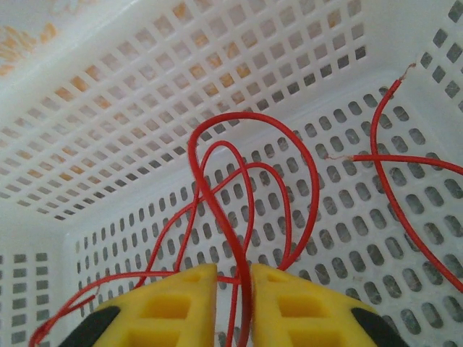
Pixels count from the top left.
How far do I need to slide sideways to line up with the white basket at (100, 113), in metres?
left: 0.076m
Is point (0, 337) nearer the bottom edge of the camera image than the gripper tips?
yes
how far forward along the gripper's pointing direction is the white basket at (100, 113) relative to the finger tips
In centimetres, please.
8.8cm
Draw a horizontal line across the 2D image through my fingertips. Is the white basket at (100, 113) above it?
yes
